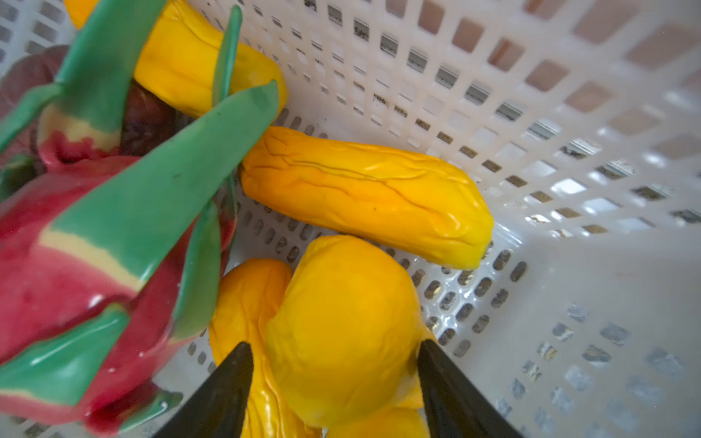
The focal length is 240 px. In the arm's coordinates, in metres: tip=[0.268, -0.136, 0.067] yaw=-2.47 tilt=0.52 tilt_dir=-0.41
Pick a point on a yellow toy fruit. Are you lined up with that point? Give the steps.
Yellow toy fruit: at (347, 329)
Where the gripper would land: (330, 354)
Offset right in the image ≈ 0.008 m
Offset up in the image ≈ 0.014 m
Image right, in the arm's axes = (cos(yaw), sin(yaw)) = (cos(-2.47), sin(-2.47)) = (-0.783, -0.622)
Image up, in the arm's axes = (-sin(yaw), cos(yaw)) = (0.622, -0.783)
Move = offset right · image right + offset up · image up = 0.008 · (-0.783, -0.622) + 0.014 · (0.622, -0.783) = (0.002, -0.016) m
Goal = tip + move = (0.268, -0.136) + (0.002, -0.016) = (0.270, -0.152) m
Distance to move = √(0.002² + (-0.016)²) = 0.016 m
Lined up (within 0.02 m)? 0.016 < 0.02, so yes
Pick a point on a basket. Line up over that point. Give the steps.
Basket: at (548, 93)
Where the gripper would land: (330, 354)
Offset right in the image ≈ 0.065 m
Offset up in the image ≈ 0.081 m
Image right, in the arm's axes = (cos(yaw), sin(yaw)) = (cos(-2.47), sin(-2.47)) = (-0.783, -0.622)
Image up, in the arm's axes = (-sin(yaw), cos(yaw)) = (0.622, -0.783)
Move = offset right · image right + offset up · image up = 0.065 · (-0.783, -0.622) + 0.081 · (0.622, -0.783) = (-0.001, -0.104) m
Goal = tip + move = (0.268, -0.136) + (-0.001, -0.104) = (0.267, -0.240) m
Distance to move = √((-0.001)² + (-0.104)²) = 0.104 m
Already lined up (within 0.02 m)? 0.104 ≥ 0.02, so no
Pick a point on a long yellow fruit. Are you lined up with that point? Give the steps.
Long yellow fruit: at (173, 72)
Where the gripper would land: (330, 354)
Offset right in the image ≈ -0.074 m
Offset up in the image ≈ 0.113 m
Image right, in the arm's axes = (cos(yaw), sin(yaw)) = (cos(-2.47), sin(-2.47)) = (-0.783, -0.622)
Image up, in the arm's axes = (-sin(yaw), cos(yaw)) = (0.622, -0.783)
Move = offset right · image right + offset up · image up = -0.074 · (-0.783, -0.622) + 0.113 · (0.622, -0.783) = (0.128, -0.042) m
Goal = tip + move = (0.268, -0.136) + (0.128, -0.042) = (0.396, -0.178) m
Distance to move = √(0.128² + (-0.042)²) = 0.135 m
Lined up (within 0.02 m)? 0.135 ≥ 0.02, so no
